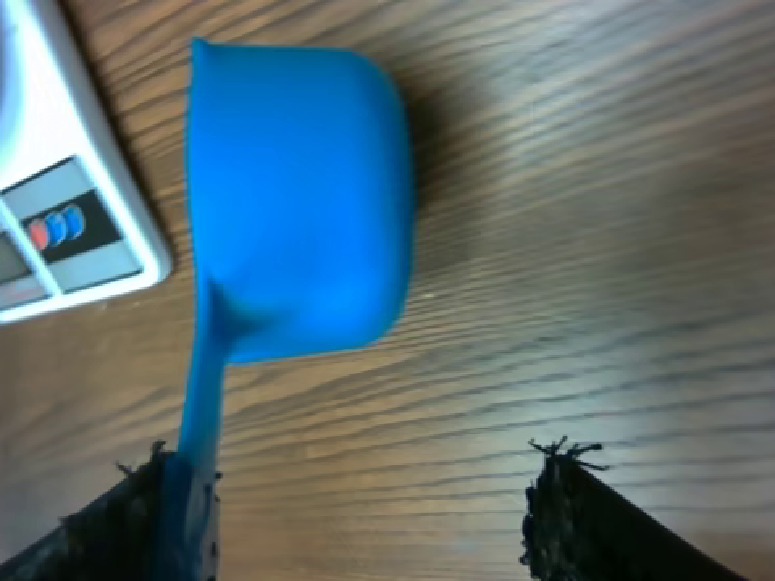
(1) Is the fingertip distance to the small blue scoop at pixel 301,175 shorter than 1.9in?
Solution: No
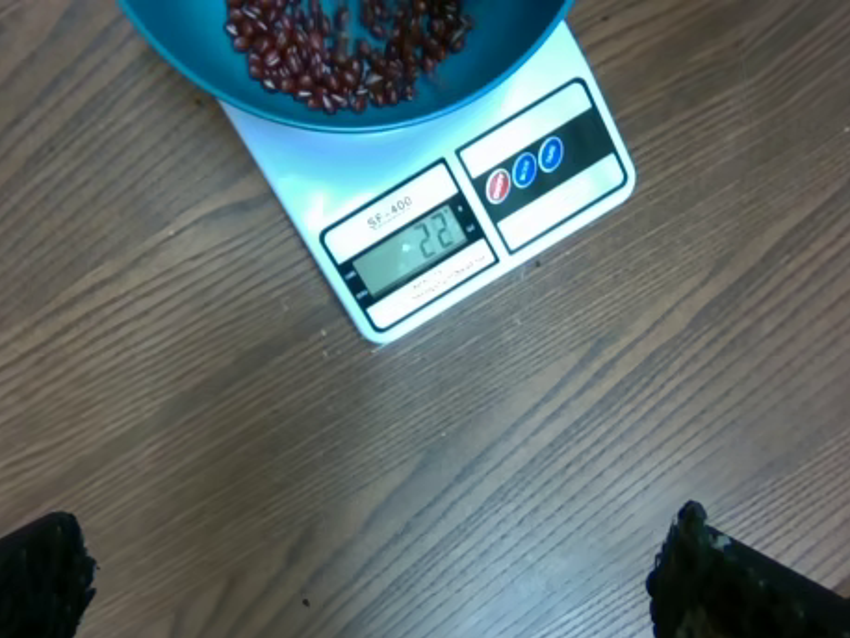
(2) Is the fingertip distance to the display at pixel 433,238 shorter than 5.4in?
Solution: No
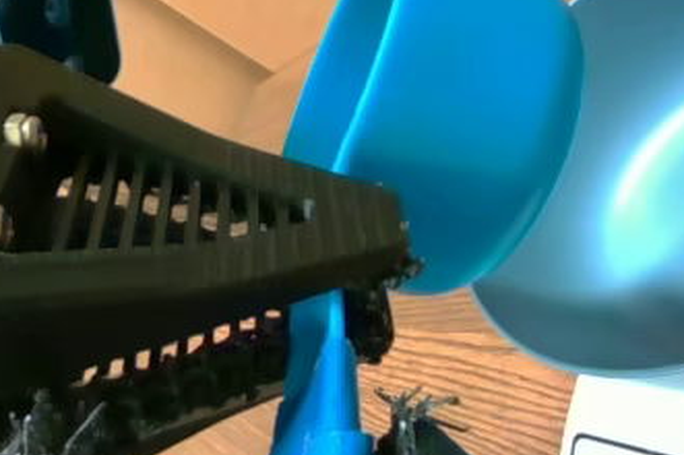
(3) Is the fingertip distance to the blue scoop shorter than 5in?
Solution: Yes
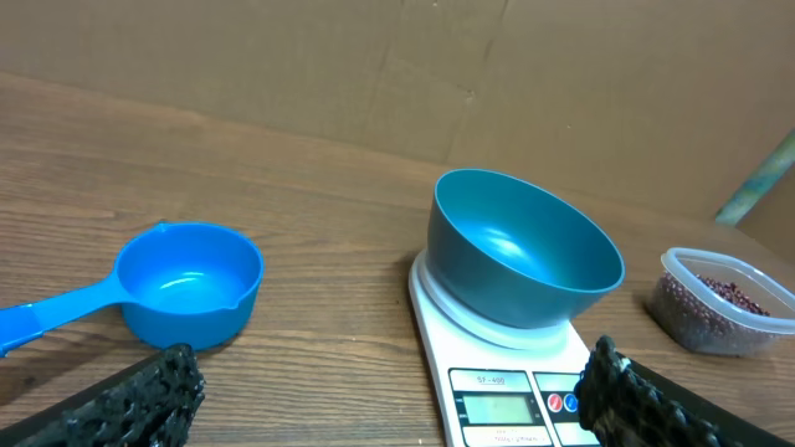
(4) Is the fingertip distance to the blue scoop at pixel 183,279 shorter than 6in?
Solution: No
